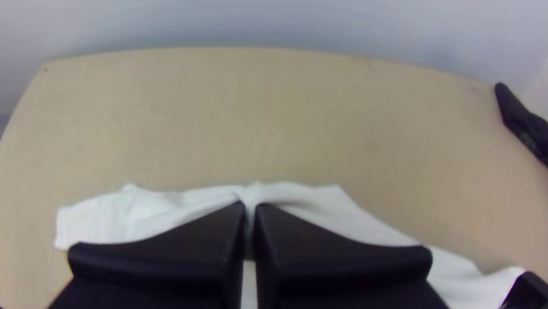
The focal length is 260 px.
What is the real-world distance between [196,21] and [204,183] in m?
0.288

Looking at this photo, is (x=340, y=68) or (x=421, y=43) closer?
(x=340, y=68)

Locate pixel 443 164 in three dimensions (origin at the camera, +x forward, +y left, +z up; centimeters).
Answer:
(29.6, -23.0, -1.6)

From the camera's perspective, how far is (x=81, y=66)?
308 mm

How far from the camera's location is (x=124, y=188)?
0.229 metres

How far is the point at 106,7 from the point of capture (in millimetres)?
309

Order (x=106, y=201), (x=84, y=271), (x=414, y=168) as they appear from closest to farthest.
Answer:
(x=84, y=271)
(x=106, y=201)
(x=414, y=168)

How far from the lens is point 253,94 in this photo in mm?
312

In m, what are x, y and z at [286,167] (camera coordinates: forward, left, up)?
(0.267, -0.013, -0.013)

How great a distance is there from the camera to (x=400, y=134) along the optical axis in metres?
0.311

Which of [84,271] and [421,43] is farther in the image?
[421,43]

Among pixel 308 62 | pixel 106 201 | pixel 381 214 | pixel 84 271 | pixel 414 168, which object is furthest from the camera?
pixel 308 62

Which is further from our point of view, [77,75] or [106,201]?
[77,75]

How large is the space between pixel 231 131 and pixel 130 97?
14.3 cm

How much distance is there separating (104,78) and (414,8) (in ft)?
1.853

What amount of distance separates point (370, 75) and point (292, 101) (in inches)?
5.70

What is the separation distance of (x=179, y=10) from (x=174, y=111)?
199 mm

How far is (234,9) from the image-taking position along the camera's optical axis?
372mm

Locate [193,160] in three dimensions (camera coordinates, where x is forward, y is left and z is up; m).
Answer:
(0.257, 0.082, -0.007)

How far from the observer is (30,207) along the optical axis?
0.193 meters

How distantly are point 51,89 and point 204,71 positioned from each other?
253mm

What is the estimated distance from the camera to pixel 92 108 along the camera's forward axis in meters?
0.272

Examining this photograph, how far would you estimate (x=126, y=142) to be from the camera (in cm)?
25.5
